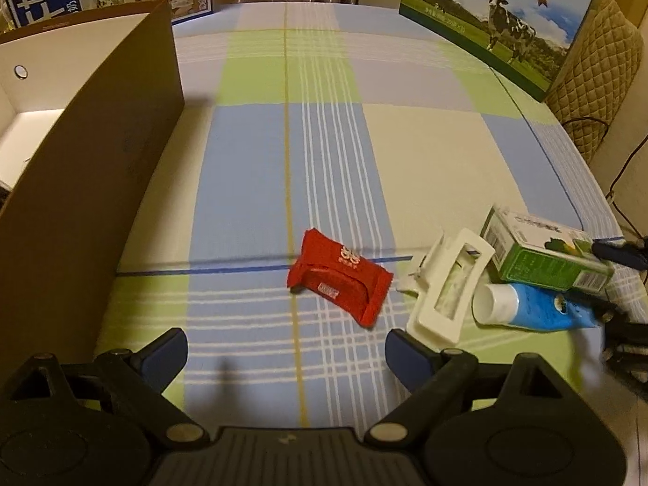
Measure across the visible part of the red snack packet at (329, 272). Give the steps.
Physical span ≈ 6.0 cm
Edges: (299, 256), (383, 300)
Span in pixels = √((383 - 299)² + (300 - 256)²) = 95 px
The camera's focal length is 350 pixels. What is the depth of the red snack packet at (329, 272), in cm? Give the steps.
Distance = focal length · physical span / span in pixels = 350 · 6.0 / 95 = 22.1 cm
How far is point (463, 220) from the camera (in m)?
0.253
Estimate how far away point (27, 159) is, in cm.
27.2
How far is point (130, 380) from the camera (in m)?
0.080
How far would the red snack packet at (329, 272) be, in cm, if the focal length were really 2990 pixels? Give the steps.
Distance = focal length · physical span / span in pixels = 2990 · 6.0 / 95 = 188.8 cm
